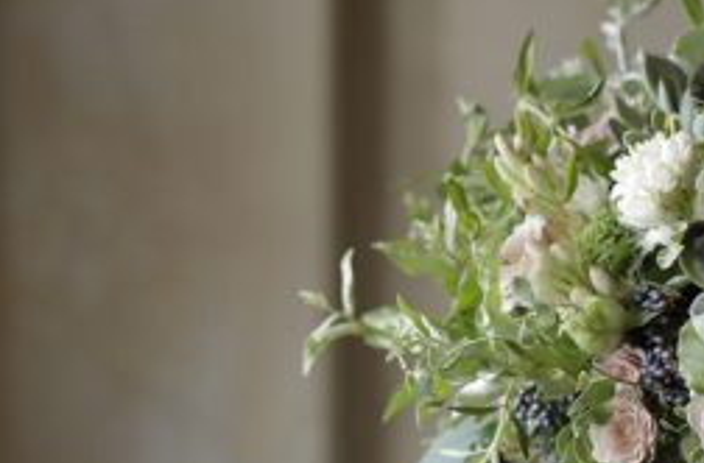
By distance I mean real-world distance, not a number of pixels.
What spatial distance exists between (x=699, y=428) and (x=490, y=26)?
1786mm

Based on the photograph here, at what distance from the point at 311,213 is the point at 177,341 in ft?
1.02

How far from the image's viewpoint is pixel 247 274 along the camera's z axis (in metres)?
3.18

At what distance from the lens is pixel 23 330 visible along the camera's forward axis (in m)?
3.25

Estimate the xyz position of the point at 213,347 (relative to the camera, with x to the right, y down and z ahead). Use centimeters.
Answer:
(-23, 19, 319)

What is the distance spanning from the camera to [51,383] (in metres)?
3.24

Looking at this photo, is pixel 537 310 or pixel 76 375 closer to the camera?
pixel 537 310

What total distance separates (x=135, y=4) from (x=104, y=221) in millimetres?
362

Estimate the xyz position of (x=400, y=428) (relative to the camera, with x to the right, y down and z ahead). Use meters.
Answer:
(0.08, 0.33, 3.24)

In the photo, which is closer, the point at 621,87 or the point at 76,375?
the point at 621,87

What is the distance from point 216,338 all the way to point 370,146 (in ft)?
1.36

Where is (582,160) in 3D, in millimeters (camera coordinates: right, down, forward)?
(191, -59, 1617)

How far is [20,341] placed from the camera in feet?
10.7

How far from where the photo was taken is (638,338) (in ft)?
5.13

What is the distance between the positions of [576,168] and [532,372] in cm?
17

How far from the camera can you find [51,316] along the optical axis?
3238 mm

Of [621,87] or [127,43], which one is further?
[127,43]

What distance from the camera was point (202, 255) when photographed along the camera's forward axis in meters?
3.19

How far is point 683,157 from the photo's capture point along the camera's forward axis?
4.92 ft

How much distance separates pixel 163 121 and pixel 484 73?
1.74 feet

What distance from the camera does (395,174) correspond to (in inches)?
128
